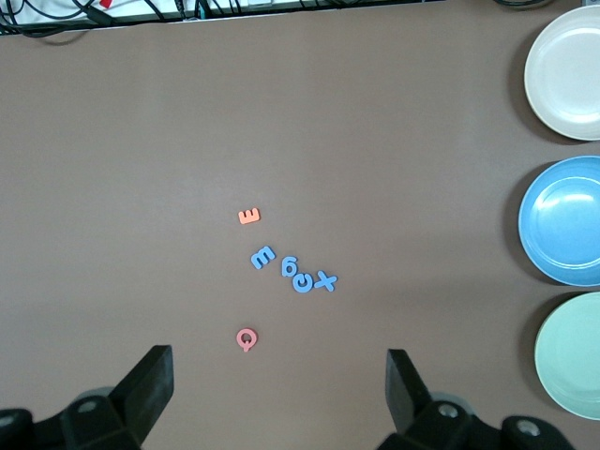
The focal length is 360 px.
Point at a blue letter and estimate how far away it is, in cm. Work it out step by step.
Position in the image: (261, 258)
Edges: (253, 264), (272, 250)
Size in pixels = sqrt((272 - 253)^2 + (264 - 250)^2) = 24 px
Physical size: about 3.9 cm
Depth = focal length * physical size / size in pixels = 360 * 3.9 / 24 = 58.5 cm
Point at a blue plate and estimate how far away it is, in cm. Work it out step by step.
Position in the image: (559, 215)
Edges: (559, 162), (559, 280)
Size in pixels = 280 - 162 = 118 px
Physical size: about 18.1 cm
Depth = focal length * physical size / size in pixels = 360 * 18.1 / 118 = 55.2 cm
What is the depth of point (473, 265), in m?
0.582
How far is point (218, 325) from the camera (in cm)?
61.2
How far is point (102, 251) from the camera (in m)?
0.621
